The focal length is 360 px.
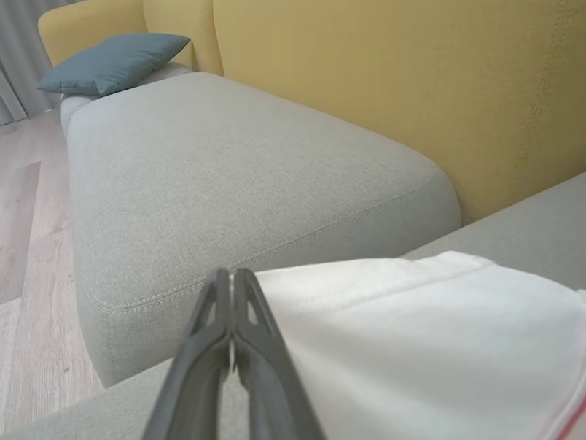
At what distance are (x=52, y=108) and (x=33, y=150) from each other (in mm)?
1093

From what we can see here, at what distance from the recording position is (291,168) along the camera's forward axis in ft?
1.77

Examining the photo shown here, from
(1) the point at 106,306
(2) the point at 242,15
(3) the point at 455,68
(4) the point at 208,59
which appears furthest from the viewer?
(4) the point at 208,59

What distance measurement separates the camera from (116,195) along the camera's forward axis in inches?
21.42

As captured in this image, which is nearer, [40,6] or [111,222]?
[111,222]

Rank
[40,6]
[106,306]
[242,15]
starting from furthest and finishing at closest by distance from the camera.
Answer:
[40,6], [242,15], [106,306]

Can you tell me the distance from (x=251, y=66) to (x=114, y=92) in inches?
20.23

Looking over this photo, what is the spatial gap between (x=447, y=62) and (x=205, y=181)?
1.263ft

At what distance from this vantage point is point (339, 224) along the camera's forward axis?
473 mm

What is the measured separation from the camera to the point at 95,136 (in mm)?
818

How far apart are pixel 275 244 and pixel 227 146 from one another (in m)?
0.25

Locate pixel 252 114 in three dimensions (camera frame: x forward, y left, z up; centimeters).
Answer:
(76.1, 8.6, 22.0)

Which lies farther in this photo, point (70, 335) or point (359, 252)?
point (70, 335)

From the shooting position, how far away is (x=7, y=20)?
2452mm

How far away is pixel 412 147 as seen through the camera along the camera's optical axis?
665mm

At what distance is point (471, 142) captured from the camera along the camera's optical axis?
0.57m

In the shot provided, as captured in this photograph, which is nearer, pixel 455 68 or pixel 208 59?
pixel 455 68

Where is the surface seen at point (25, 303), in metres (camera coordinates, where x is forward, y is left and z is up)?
(0.861, 0.738, -0.228)

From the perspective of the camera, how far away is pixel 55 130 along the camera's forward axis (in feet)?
7.39

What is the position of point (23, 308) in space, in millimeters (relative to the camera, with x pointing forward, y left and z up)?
(846, 733, -239)

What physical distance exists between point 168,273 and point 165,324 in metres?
0.06

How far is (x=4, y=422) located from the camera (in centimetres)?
58.1

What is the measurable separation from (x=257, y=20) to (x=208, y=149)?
1.864 feet
